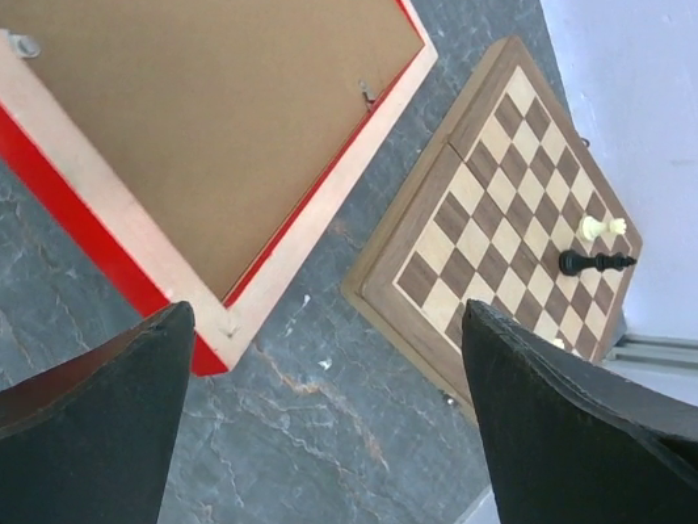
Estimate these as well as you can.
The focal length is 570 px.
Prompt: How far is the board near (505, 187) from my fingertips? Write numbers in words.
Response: thirty-seven centimetres

